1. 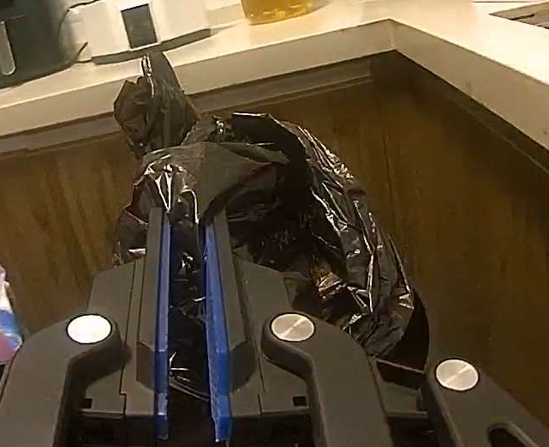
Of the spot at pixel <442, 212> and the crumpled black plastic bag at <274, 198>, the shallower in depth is the crumpled black plastic bag at <274, 198>.
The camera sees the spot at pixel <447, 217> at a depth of 0.758m.
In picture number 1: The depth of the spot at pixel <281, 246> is 0.139m.
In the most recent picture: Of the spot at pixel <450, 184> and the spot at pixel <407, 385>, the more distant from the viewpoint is the spot at pixel <450, 184>.
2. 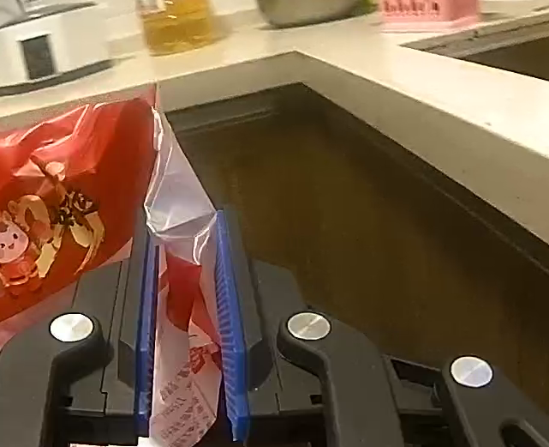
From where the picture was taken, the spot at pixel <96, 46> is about 0.975m away.
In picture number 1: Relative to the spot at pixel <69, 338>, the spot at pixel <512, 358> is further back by 0.462m.
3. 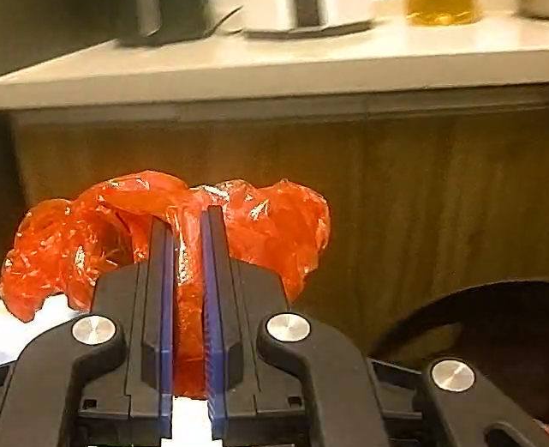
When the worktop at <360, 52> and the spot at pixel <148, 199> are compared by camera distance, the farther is the worktop at <360, 52>.
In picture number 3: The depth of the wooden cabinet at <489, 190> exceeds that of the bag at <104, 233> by 0.634m.
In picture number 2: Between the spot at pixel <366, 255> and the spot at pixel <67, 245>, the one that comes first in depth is the spot at pixel <67, 245>.
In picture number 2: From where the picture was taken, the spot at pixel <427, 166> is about 0.464m away.
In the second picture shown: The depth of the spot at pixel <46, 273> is 0.155m.
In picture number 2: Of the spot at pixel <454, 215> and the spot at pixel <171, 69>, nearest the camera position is the spot at pixel <454, 215>.
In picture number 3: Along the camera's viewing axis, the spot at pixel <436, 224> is 0.822m out.
